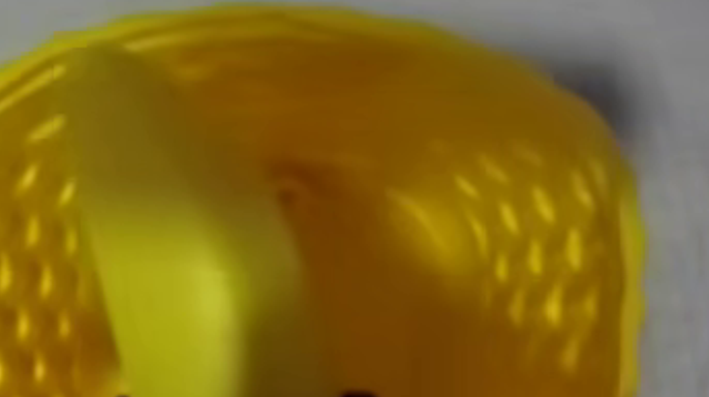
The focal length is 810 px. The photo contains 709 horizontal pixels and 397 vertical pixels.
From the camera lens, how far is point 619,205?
0.19m

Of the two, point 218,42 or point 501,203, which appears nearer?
point 218,42

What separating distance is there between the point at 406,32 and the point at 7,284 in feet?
0.42

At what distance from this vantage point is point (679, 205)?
29.0 centimetres

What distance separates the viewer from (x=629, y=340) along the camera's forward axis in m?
0.19

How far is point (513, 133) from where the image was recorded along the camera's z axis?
0.684 ft

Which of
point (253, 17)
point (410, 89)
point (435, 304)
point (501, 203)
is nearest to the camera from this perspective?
point (253, 17)

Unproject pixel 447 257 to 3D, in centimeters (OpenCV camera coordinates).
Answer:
(3.2, 2.0, 27.9)

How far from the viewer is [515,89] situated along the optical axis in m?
0.19

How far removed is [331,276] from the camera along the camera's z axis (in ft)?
0.92

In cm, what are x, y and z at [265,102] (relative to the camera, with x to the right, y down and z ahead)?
(-2.5, -2.8, 22.8)

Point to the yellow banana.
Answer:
(178,286)

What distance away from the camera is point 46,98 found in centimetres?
19.2

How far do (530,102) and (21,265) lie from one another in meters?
0.15

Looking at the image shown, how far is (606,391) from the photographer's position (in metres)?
0.19

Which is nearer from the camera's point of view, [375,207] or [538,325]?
[538,325]

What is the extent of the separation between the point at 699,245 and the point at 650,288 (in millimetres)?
27

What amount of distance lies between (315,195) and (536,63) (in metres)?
0.10
